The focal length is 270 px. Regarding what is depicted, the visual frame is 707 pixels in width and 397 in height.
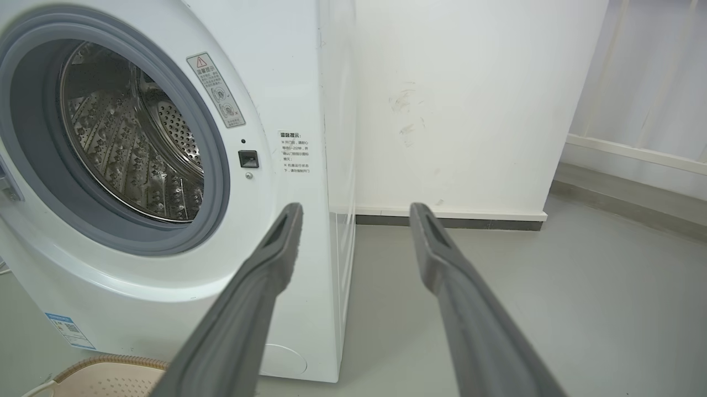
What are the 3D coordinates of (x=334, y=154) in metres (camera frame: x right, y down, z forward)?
(-0.023, -0.056, 0.371)

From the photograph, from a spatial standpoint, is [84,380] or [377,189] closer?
[84,380]

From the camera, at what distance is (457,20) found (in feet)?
2.41

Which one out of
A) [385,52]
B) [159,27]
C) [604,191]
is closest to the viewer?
[159,27]

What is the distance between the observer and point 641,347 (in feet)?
1.90

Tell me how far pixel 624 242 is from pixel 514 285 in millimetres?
526

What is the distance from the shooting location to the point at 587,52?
0.72 m

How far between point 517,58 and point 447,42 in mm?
204

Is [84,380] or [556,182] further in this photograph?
[556,182]

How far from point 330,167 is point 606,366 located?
729 millimetres

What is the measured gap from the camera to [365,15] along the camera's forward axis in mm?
753

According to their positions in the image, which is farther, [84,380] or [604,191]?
[604,191]

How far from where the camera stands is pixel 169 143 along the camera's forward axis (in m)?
0.72

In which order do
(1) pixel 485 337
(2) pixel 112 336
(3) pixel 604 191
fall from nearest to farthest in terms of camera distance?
(1) pixel 485 337 → (2) pixel 112 336 → (3) pixel 604 191

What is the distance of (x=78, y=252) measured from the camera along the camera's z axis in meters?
0.45

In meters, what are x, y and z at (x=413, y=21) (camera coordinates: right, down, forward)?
(0.174, -0.484, 0.749)

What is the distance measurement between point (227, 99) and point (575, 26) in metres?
0.91

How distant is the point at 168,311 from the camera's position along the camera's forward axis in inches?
18.31

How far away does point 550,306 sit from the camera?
27.45 inches

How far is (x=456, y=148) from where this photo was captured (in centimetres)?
89.8

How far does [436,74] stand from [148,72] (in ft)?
2.40

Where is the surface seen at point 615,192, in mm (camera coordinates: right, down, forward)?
(1128, -12, 1122)

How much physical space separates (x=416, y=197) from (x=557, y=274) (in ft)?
1.60
